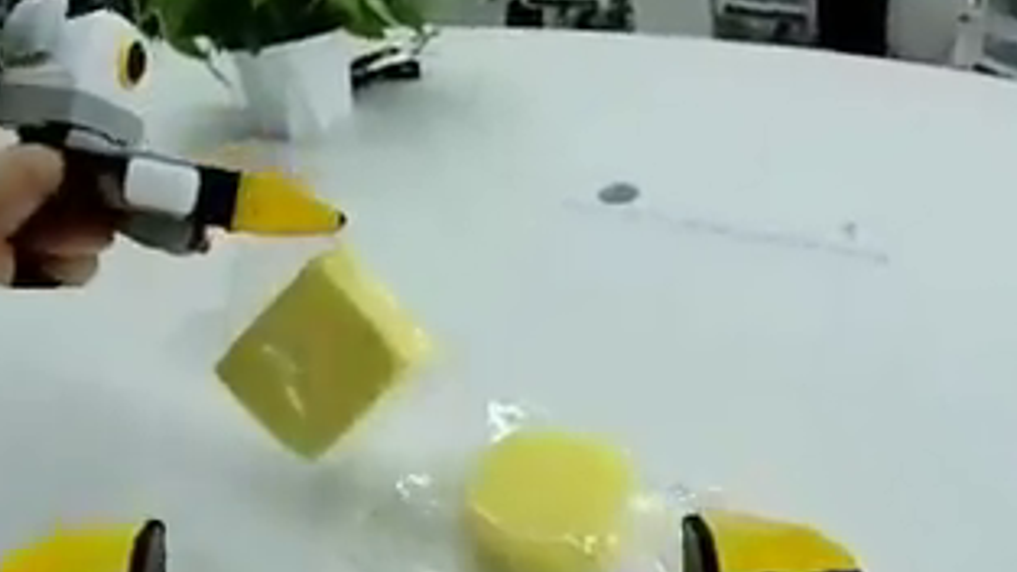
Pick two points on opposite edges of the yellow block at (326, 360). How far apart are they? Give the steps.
True span ≈ 6.7 cm
Opposite edges: (271, 305), (372, 406)
Span in pixels = √((372 − 271)² + (406 − 305)²) = 143 px
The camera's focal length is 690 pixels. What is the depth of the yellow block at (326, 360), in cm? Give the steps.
Distance = focal length × true span ÷ span in pixels = 690 × 6.7 ÷ 143 = 32.3 cm
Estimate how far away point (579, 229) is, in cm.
56.6
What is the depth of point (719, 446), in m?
0.335
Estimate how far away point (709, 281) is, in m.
0.470
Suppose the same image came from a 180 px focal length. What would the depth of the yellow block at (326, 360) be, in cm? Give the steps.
Distance = focal length × true span ÷ span in pixels = 180 × 6.7 ÷ 143 = 8.4 cm
